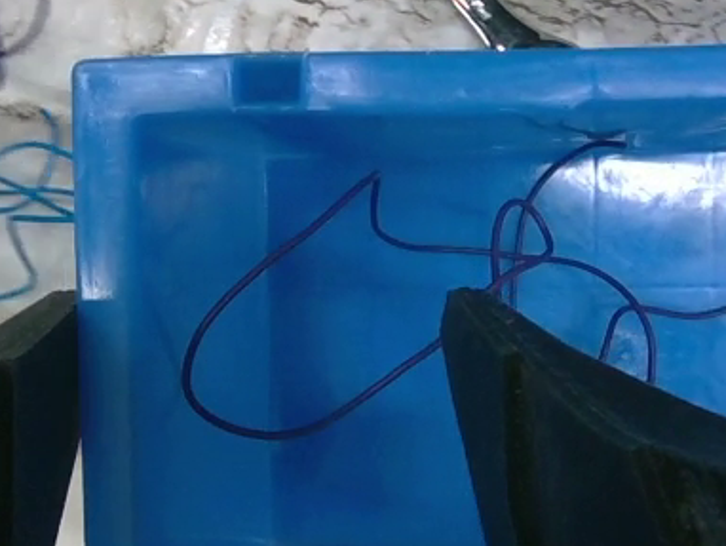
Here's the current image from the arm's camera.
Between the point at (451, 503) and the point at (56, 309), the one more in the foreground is the point at (56, 309).
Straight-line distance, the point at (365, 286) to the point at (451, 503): 6.9cm.
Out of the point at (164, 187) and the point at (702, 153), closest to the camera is the point at (164, 187).
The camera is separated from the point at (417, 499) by 23.0cm.
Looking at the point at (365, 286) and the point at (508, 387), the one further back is the point at (365, 286).
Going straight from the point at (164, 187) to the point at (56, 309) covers 3.0cm.
